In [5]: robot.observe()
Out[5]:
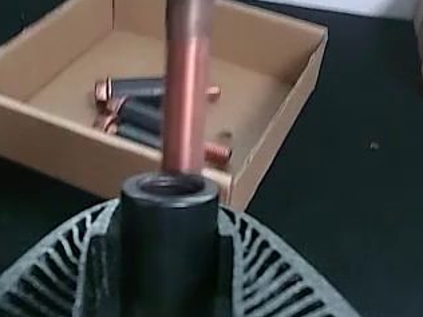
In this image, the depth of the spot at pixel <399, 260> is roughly 0.297 metres.
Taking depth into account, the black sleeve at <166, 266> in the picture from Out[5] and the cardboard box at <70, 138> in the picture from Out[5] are 0.187 metres apart.
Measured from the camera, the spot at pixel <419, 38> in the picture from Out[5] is 0.451 metres away.
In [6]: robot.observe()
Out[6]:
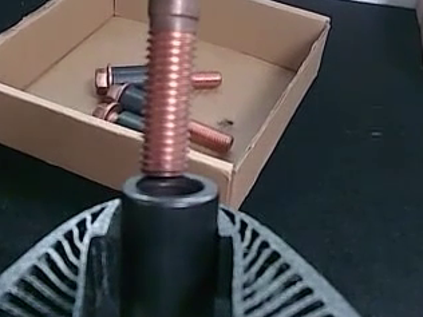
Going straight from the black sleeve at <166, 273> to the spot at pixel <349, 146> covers 0.252 metres.
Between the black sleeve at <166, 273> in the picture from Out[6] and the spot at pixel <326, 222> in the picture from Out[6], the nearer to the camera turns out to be the black sleeve at <166, 273> in the picture from Out[6].
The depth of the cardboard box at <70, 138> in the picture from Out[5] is 0.293 metres.
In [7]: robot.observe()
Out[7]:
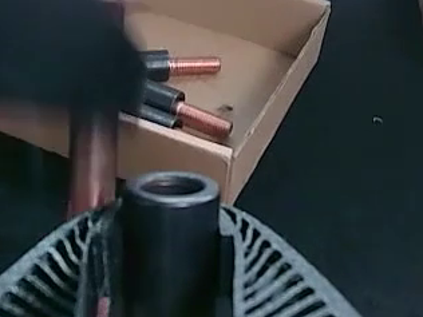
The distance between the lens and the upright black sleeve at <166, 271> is 0.124 metres.
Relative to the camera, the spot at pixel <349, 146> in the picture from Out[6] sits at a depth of 0.351 metres.
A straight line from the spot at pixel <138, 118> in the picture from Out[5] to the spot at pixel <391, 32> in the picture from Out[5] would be 0.241 metres long.
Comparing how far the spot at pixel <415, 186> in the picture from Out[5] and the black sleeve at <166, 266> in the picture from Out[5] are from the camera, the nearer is the black sleeve at <166, 266> in the picture from Out[5].
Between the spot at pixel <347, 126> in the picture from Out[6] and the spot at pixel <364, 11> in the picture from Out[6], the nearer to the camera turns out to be the spot at pixel <347, 126> in the picture from Out[6].
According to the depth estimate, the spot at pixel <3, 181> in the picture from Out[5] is 0.315 metres from the camera.
